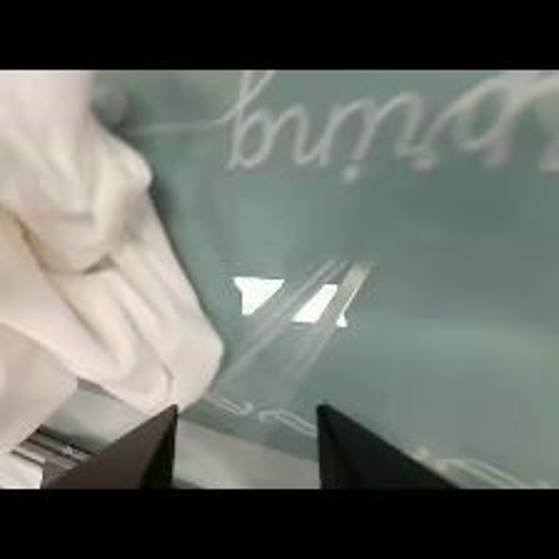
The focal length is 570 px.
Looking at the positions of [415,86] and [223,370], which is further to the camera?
[223,370]

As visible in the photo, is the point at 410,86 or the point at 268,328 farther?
the point at 268,328

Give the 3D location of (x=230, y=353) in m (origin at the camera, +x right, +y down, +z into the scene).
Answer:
(-0.005, 0.019, 0.254)

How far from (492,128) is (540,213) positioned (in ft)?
0.08

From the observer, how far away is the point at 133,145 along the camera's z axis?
21.6cm

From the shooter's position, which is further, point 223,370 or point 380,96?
point 223,370

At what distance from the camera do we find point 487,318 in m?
0.17

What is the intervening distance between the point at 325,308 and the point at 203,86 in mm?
86

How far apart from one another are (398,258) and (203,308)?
9.6 centimetres

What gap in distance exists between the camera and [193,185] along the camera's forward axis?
21.1 centimetres

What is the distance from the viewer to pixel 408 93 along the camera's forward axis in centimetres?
14.8

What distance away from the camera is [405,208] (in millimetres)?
166

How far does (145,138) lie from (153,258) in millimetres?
49

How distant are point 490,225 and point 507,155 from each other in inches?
0.78

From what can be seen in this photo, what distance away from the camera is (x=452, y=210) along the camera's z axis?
15.8 centimetres

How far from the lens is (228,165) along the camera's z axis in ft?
0.64

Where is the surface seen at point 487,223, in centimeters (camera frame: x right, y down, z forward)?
(6.6, -2.4, 15.5)

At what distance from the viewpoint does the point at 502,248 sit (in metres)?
0.16

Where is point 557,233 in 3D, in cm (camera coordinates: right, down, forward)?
(8.0, -2.0, 14.6)

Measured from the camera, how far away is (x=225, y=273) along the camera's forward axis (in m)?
0.23
